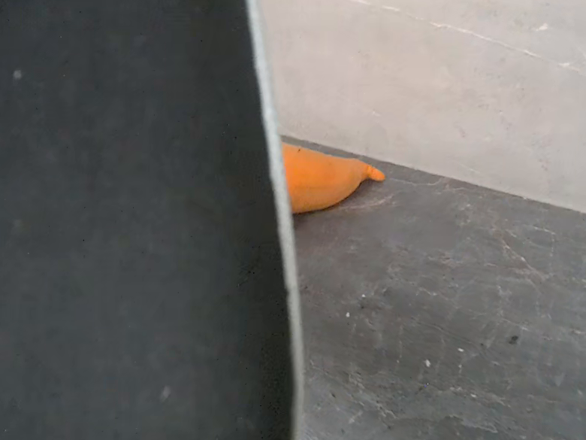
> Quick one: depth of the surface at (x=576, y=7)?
42.5 cm
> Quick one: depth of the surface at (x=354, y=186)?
52.7 cm
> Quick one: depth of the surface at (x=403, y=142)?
58.3 cm
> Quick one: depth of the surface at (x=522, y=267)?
42.7 cm
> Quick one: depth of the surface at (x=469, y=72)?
50.2 cm
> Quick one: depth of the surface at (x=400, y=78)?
55.2 cm
